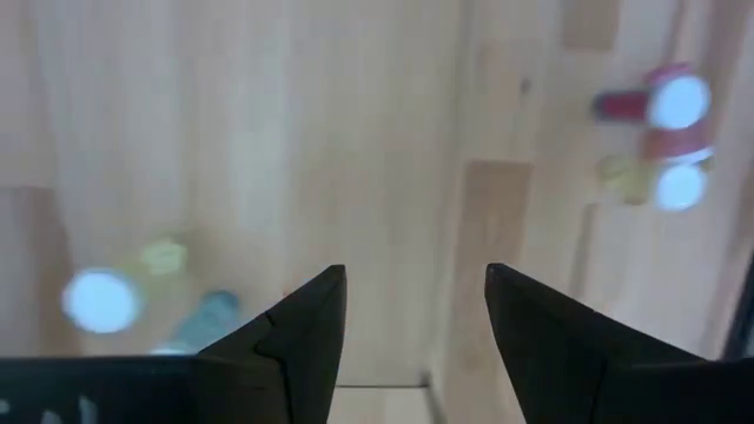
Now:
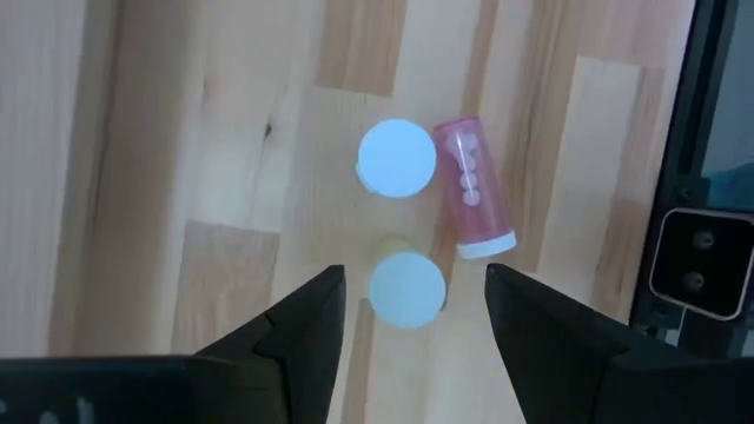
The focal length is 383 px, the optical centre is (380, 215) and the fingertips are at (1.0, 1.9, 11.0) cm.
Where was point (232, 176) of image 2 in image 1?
[499, 124]
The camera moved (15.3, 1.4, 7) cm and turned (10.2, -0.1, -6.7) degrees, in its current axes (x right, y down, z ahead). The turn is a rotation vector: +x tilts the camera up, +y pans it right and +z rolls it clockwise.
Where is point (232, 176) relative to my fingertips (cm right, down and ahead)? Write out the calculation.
Match in image 1: (499, 124)
Lens distortion: small
With the camera's turn undone = (499, 124) rotated by (-10.2, 0.1, 6.7) degrees = (503, 208)
Disparity in x = 503 - 232 = 271 px
Pixels from centre = 503 - 380 = 123 px
Depth = (focal length · move right - pixels from centre · move ahead) / disparity = (383 · 15.3 - 123 · 7) / 271 = (5859.9 - 861) / 271 = 4998.9 / 271 = 18.4 cm
Right of the camera = (x - centre x) · depth / focal length = (232 - 380) · 18.4 / 383 = -7.1 cm
Down from the camera = (y - centre y) · depth / focal length = (176 - 215) · 18.4 / 383 = -1.9 cm
From the fingertips = (right, down, depth) - fingertips = (-7.1, -1.9, 18.4) - (1.0, 1.9, 11.0) = (-8.1, -3.8, 7.4) cm
Between the fingers? no
